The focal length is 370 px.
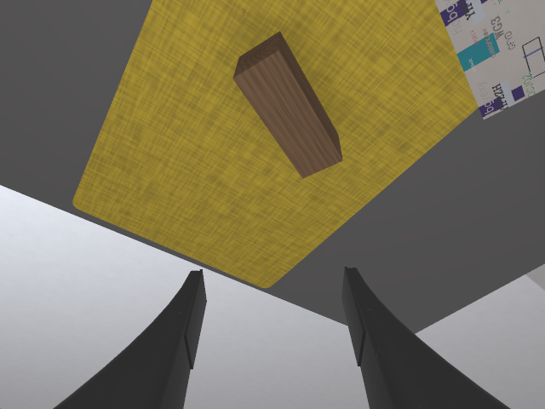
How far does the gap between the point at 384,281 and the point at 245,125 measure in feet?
0.830

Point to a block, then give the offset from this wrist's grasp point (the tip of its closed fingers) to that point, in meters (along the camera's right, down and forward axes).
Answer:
(288, 106), offset (0.010, -0.094, 0.117)

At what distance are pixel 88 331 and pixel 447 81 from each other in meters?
2.715

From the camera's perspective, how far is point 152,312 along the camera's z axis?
2250mm

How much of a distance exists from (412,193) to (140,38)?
260 millimetres

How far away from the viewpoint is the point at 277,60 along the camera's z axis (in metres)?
0.226

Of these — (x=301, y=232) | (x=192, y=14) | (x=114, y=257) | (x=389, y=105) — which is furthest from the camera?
(x=114, y=257)

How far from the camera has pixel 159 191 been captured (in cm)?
34.9

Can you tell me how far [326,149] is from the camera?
267 millimetres

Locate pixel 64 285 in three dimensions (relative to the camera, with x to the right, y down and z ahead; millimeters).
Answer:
(-1191, 465, 2101)

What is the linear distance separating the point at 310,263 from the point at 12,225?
1.888 meters

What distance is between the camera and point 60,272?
201.6 centimetres

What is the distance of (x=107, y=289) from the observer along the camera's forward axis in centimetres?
210.6

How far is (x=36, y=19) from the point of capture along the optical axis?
0.251m

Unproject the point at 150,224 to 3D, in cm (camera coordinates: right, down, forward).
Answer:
(-12.6, 2.1, 38.0)

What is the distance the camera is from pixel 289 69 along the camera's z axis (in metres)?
0.229

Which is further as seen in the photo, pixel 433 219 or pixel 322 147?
pixel 433 219

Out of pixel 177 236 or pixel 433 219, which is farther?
pixel 177 236
